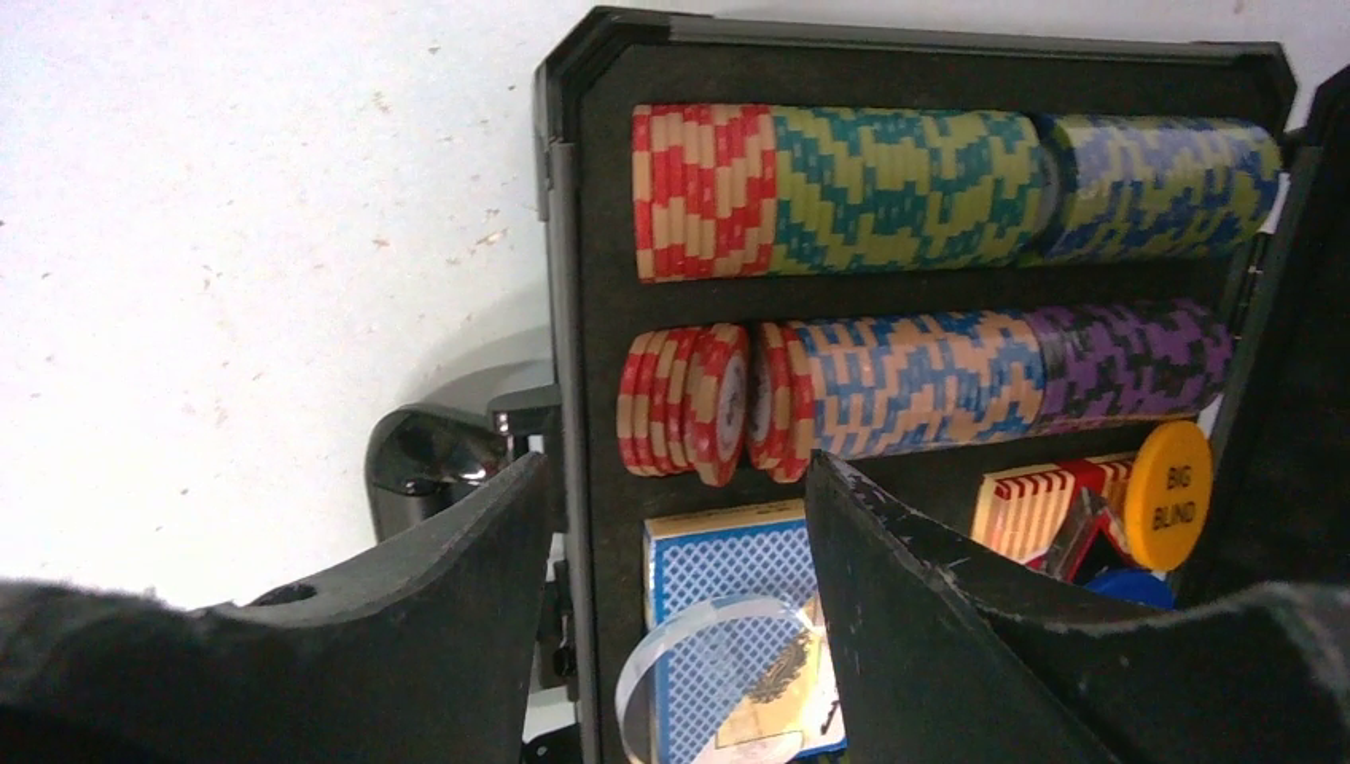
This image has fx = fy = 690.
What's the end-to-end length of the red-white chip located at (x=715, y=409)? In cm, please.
3.9

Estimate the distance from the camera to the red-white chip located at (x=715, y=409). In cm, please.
16.3

